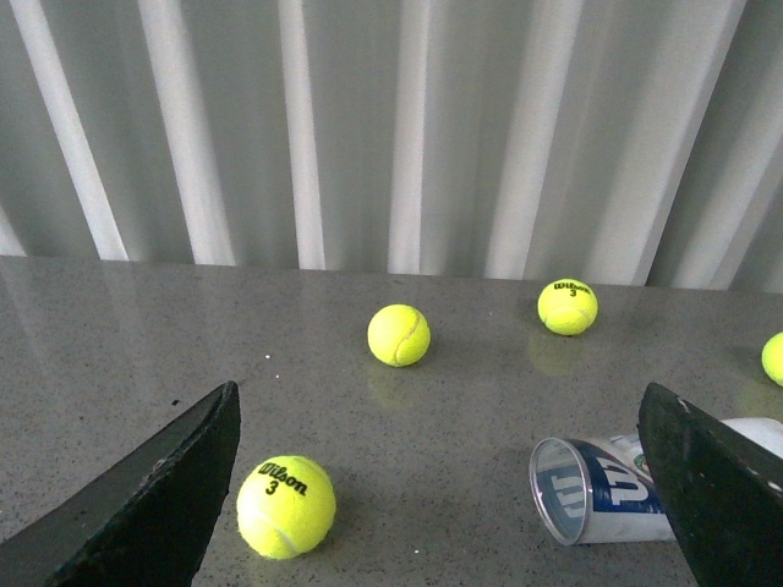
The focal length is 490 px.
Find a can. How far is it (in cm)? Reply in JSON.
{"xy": [601, 491], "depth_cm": 31.7}
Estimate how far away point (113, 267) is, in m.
0.702
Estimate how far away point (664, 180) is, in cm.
63.5
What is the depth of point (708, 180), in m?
0.654
